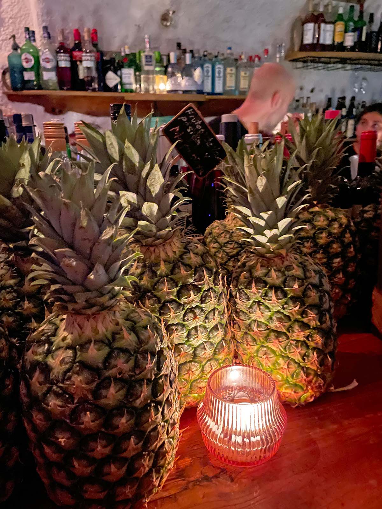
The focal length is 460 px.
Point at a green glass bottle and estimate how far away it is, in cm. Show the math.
Location: (30, 63)
Edges: (26, 26), (33, 89)
Apparent size = sqrt((33 - 26)**2 + (89 - 26)**2) = 63 px
Real size ~ 30.4 cm
Depth = focal length * real size / apparent size = 460 * 30.4 / 63 = 222.0 cm
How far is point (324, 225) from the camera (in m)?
1.158
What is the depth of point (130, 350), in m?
0.878
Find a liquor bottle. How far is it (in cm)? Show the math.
Location: (48, 62)
Edges: (45, 26), (50, 89)
Apparent size = sqrt((50 - 45)**2 + (89 - 26)**2) = 63 px
Real size ~ 30.7 cm
Depth = focal length * real size / apparent size = 460 * 30.7 / 63 = 224.2 cm
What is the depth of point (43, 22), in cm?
230.4
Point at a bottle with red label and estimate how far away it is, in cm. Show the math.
Location: (98, 59)
Edges: (94, 28), (102, 91)
Apparent size = sqrt((102 - 94)**2 + (91 - 28)**2) = 64 px
Real size ~ 31.4 cm
Depth = focal length * real size / apparent size = 460 * 31.4 / 64 = 225.7 cm
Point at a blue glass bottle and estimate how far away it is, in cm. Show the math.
Location: (16, 66)
Edges: (13, 34), (17, 91)
Apparent size = sqrt((17 - 13)**2 + (91 - 34)**2) = 57 px
Real size ~ 27.5 cm
Depth = focal length * real size / apparent size = 460 * 27.5 / 57 = 221.9 cm
